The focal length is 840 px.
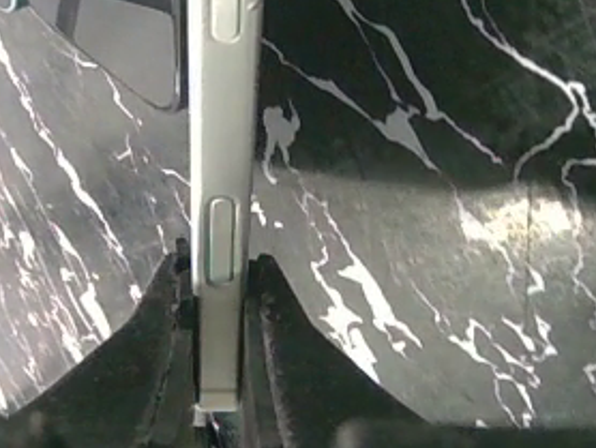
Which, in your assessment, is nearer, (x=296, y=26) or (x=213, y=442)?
(x=296, y=26)

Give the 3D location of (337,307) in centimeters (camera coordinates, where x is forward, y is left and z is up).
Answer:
(19.0, -0.8, -1.8)

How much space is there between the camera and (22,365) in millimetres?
422

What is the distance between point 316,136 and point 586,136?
0.058 metres

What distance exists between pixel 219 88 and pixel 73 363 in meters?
0.279

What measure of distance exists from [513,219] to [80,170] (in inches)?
6.24

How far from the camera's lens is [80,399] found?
0.273 ft

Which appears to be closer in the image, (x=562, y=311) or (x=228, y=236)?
(x=228, y=236)

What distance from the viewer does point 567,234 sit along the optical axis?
13.4 cm

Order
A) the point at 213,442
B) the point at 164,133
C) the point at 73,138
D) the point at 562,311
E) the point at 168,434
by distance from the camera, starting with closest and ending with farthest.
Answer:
the point at 168,434 < the point at 562,311 < the point at 164,133 < the point at 73,138 < the point at 213,442

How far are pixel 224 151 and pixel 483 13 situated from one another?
0.150 feet

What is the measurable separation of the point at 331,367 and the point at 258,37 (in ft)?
0.129

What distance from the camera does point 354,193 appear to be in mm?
167

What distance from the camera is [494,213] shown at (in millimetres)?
143

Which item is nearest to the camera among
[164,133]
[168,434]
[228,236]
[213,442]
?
[168,434]

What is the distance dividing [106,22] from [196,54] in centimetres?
10.5

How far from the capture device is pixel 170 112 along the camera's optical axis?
0.202 m

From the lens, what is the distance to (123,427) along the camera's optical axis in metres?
0.076

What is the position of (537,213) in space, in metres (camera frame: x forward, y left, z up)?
(0.136, -0.038, 0.002)

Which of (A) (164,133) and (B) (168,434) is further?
(A) (164,133)

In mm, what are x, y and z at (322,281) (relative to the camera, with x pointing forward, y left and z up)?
(189, -5, -13)

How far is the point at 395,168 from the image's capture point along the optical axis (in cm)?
15.5

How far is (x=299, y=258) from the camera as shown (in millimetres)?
192
